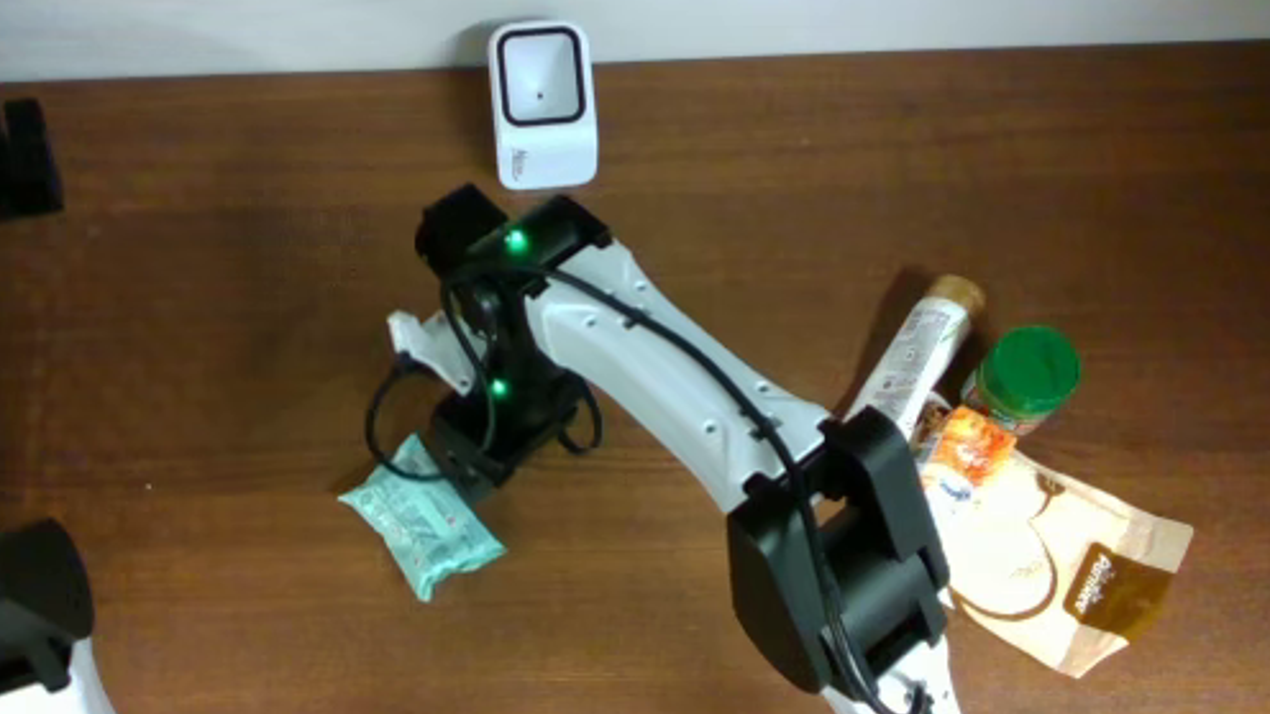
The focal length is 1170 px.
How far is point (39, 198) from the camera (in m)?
0.666
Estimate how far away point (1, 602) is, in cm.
49.0
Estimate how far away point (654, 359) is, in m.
0.585
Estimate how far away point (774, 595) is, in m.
0.538
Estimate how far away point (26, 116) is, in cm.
67.2
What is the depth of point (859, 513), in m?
0.585
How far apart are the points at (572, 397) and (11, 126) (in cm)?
39.0
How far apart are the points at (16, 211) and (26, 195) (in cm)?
1.1
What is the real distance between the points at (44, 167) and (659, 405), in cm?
37.7
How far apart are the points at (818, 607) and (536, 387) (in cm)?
26.9
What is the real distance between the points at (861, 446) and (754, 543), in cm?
6.8
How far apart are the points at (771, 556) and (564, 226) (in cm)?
22.9
